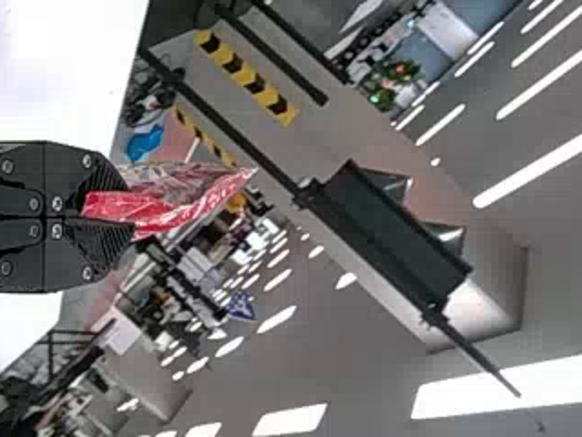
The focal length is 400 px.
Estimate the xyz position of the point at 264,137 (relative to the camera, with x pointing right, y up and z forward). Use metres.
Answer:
(-0.178, 0.531, 2.579)

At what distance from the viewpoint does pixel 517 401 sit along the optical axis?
214.8cm

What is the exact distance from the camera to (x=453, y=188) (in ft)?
9.73

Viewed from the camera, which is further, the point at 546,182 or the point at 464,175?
the point at 464,175

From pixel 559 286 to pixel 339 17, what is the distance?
14.729 ft

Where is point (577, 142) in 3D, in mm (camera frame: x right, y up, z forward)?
(2470, 656, 3605)

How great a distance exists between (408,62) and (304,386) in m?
8.57

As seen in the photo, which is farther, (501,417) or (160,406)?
(160,406)

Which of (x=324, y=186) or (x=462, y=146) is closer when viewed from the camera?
(x=324, y=186)

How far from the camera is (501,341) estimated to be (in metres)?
2.57

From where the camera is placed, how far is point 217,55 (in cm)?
238.9

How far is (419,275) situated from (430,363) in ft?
5.08

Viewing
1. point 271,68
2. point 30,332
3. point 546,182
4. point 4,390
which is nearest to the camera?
point 30,332

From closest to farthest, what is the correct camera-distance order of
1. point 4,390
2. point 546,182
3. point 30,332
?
point 30,332, point 546,182, point 4,390

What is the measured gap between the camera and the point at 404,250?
174.2 centimetres

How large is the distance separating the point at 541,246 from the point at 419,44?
11.88 meters

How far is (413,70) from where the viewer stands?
10095 mm

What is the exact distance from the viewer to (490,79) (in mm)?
8202

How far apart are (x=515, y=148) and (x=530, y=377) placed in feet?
10.40

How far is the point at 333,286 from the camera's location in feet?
20.23

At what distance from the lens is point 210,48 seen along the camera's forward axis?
238.9 centimetres

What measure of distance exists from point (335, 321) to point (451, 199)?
8.810 ft

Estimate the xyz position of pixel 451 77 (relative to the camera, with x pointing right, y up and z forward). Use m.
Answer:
(4.651, 4.113, 11.830)
